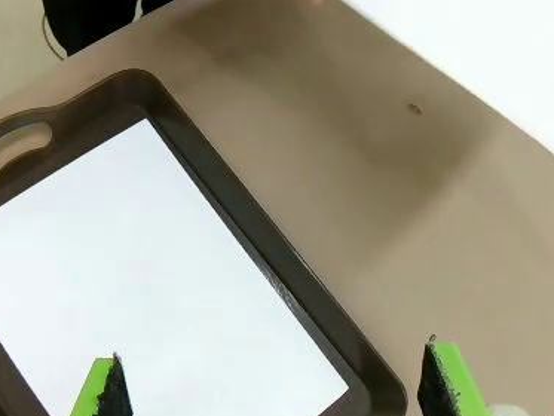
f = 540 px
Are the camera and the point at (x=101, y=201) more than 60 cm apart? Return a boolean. False
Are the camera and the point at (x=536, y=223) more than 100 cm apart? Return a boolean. False
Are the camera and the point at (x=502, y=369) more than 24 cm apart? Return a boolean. True
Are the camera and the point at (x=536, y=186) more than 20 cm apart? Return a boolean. True
